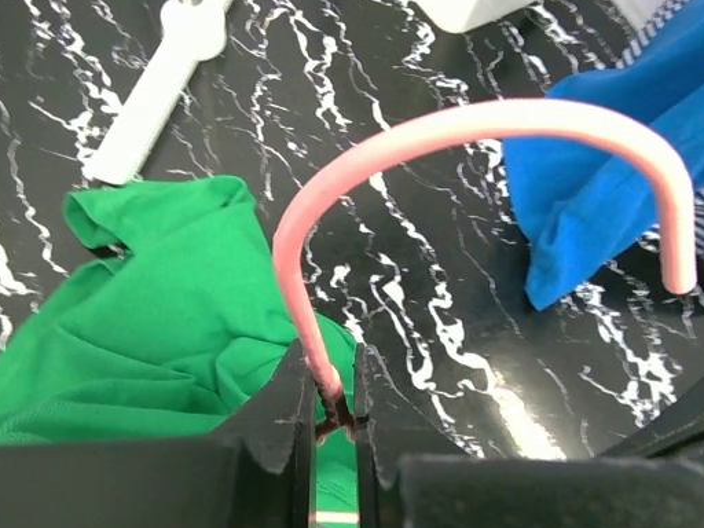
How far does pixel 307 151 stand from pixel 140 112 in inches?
5.82

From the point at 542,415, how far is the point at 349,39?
41.0cm

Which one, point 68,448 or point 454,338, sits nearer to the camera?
point 68,448

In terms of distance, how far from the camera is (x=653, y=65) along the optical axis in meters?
0.42

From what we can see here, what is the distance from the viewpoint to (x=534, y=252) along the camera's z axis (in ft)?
1.60

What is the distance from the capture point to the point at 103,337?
366 mm

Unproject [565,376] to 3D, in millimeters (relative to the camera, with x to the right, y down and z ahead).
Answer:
(182, 95, 452)

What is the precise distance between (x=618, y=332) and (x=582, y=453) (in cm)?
11.6

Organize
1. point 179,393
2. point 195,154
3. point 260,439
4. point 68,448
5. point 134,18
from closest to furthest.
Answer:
point 68,448
point 260,439
point 179,393
point 195,154
point 134,18

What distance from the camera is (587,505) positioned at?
3.1 cm

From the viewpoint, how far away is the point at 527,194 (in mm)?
506

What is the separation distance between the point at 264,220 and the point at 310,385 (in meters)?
0.36

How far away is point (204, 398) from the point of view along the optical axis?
14.26 inches

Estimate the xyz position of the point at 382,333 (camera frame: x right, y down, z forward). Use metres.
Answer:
(0.025, 0.058, 0.442)

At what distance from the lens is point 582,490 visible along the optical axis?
32 millimetres

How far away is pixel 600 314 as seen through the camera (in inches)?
18.90

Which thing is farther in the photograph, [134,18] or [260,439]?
[134,18]
